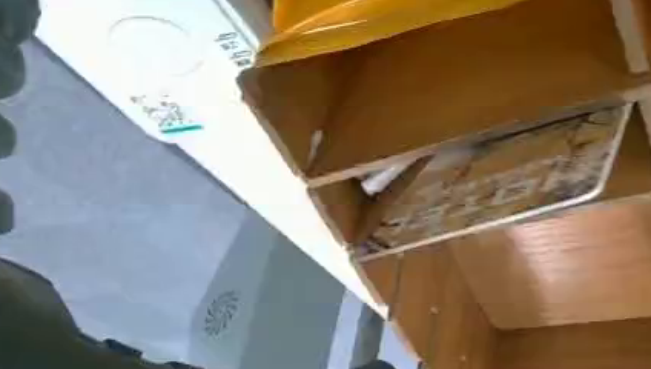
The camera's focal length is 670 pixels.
Which sits closer to the camera, the patterned card near (501, 177) or the spot at (418, 20), in this frame? Answer: The patterned card near (501, 177)
What's the range from the camera to the spot at (472, 185)? A rough figure will do. Answer: Around 14 centimeters
Depth estimate for the spot at (247, 17), please. A rough figure will do. Answer: Around 22 centimeters
Which one is deeper in the image, the spot at (625, 288) or the spot at (221, 360)? Answer: The spot at (221, 360)
Which one is less deep in the scene, the spot at (590, 89) or the spot at (535, 259)? Answer: The spot at (590, 89)
